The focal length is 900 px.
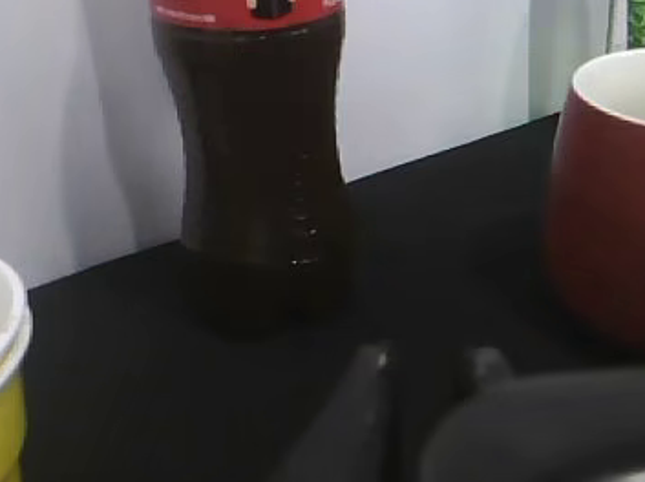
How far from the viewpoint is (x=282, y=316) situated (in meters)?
0.311

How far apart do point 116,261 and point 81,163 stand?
0.132 feet

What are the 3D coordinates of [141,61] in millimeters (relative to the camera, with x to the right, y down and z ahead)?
(-68, -68, 344)

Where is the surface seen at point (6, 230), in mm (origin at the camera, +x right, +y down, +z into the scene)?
(-114, -4, 342)

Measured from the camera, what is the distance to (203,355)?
0.304 meters

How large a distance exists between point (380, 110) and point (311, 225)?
0.405ft

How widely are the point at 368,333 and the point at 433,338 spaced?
0.074 ft

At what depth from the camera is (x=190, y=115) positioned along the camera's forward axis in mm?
289

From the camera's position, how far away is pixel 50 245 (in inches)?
13.90

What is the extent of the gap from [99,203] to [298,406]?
12.9cm

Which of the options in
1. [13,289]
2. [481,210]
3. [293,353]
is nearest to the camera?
[13,289]

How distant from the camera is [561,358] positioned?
29.1cm

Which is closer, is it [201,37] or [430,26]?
[201,37]

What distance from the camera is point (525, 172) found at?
410mm

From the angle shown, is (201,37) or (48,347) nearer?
(201,37)

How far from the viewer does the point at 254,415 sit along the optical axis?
27.7 cm

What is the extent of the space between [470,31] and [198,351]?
0.212m

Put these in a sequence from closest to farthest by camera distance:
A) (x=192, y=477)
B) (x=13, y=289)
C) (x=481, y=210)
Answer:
(x=13, y=289), (x=192, y=477), (x=481, y=210)

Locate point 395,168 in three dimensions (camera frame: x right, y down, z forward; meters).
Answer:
(0.034, -0.034, 0.418)

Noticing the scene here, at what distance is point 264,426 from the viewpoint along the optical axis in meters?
0.273

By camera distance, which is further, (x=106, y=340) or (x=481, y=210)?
(x=481, y=210)

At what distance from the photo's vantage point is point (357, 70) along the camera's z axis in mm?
395

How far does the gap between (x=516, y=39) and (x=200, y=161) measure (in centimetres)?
21.4
